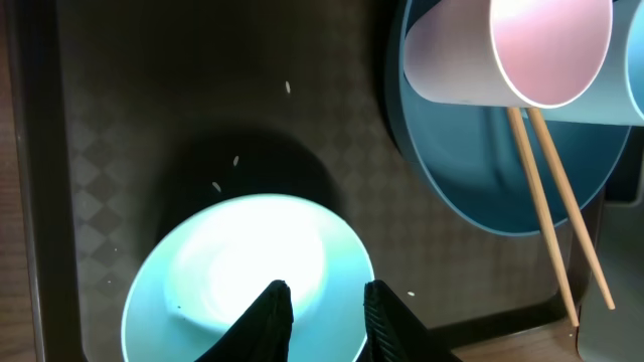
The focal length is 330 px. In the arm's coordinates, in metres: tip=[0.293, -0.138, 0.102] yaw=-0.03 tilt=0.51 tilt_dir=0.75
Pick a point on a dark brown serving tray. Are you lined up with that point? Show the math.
Dark brown serving tray: pixel (148, 79)
Where the gripper would land: (257, 221)
Gap right in the picture ≈ -0.055 m
Gap up in the picture ≈ 0.076 m
Picture right, in the arm's axes = (cos(yaw), sin(yaw)) = (cos(-0.03), sin(-0.03)) = (1.000, -0.030)
Picture up, in the arm's axes = (-sin(yaw), cos(yaw)) = (0.030, 1.000)
Move = gap right × picture right + gap up × picture up = -0.055 × (1.000, -0.030) + 0.076 × (0.030, 1.000) = (-0.053, 0.078) m
New position = tip + move = (0.293, -0.138) + (-0.053, 0.078) = (0.240, -0.060) m
Length of the move = √((-0.053)² + 0.078²) = 0.094 m
Lined up (within 0.02 m)? 0.094 ≥ 0.02, so no
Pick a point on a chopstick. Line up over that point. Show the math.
Chopstick: pixel (515, 117)
Where the gripper would land: (257, 221)
Gap right in the picture ≈ 0.158 m
Gap up in the picture ≈ 0.065 m
Picture right, in the arm's axes = (cos(yaw), sin(yaw)) = (cos(-0.03), sin(-0.03)) = (1.000, -0.030)
Picture up, in the arm's axes = (-sin(yaw), cos(yaw)) = (0.030, 1.000)
Move = gap right × picture right + gap up × picture up = 0.158 × (1.000, -0.030) + 0.065 × (0.030, 1.000) = (0.160, 0.060) m
New position = tip + move = (0.293, -0.138) + (0.160, 0.060) = (0.453, -0.078) m
Length of the move = √(0.160² + 0.060²) = 0.171 m
Lined up before moving (within 0.02 m)? 0.171 ≥ 0.02, so no
